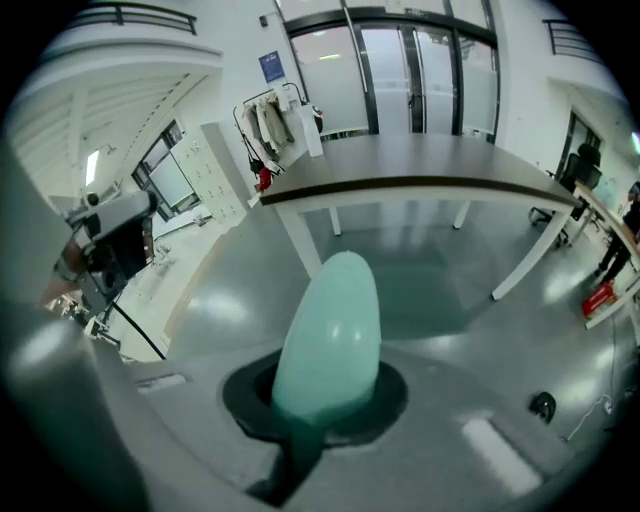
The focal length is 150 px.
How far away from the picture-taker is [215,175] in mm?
2103

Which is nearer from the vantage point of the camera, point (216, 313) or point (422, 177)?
point (422, 177)

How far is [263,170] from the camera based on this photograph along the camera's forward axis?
6.965ft

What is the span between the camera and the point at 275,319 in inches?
37.17

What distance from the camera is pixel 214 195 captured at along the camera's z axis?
94.17 inches

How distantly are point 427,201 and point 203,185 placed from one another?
11.512 feet

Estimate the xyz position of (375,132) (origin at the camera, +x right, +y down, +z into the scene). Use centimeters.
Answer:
(88.8, -210.1, 203.6)

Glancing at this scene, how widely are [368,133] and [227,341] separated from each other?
130.01 inches

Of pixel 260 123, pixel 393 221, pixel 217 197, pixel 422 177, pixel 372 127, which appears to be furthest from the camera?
pixel 217 197

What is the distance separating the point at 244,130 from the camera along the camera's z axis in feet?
5.62

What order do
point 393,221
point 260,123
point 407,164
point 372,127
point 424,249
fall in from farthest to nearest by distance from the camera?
point 372,127 → point 260,123 → point 393,221 → point 424,249 → point 407,164

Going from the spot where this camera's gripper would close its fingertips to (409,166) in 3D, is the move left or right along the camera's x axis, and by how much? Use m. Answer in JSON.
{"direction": "right", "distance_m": 0.207}

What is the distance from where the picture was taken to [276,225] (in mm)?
1698

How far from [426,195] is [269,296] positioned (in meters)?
1.09

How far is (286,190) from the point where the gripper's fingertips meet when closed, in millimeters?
306

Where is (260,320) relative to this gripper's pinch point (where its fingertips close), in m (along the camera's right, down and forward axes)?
(-0.420, 0.380, 0.853)

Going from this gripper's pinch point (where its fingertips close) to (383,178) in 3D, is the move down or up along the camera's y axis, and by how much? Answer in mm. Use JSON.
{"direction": "up", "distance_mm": 210}

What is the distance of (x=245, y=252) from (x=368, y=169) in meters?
1.52

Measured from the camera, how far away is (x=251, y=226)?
6.087 feet

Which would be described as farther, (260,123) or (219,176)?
(219,176)

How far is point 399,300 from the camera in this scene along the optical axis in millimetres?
837

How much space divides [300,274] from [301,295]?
0.591 feet

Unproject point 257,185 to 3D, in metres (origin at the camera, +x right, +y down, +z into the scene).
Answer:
(-1.280, -1.426, 2.690)

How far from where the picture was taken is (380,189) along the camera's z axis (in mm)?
289

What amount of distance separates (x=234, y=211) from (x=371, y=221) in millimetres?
2612

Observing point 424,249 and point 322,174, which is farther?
point 424,249

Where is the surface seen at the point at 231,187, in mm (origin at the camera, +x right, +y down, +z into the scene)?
(-1605, -1242, 2302)
